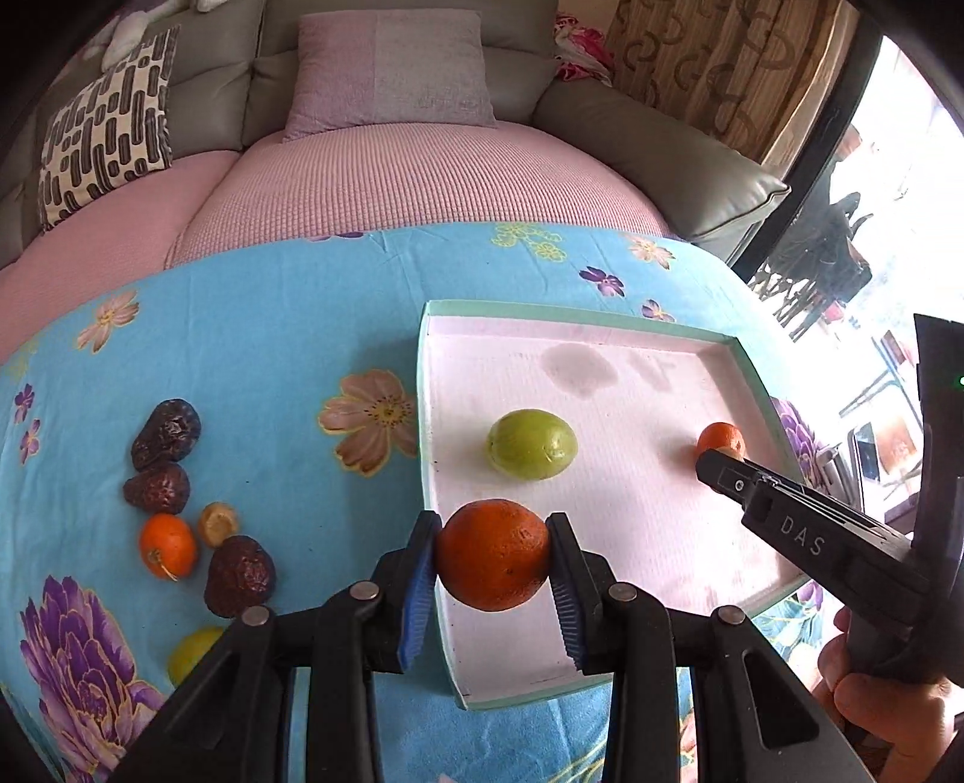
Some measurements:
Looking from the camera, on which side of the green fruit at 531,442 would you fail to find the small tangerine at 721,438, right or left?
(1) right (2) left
(2) left
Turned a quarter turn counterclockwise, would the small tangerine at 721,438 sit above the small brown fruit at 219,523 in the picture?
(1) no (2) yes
(2) yes
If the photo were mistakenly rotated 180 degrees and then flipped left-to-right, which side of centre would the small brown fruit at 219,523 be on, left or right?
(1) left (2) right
(1) left
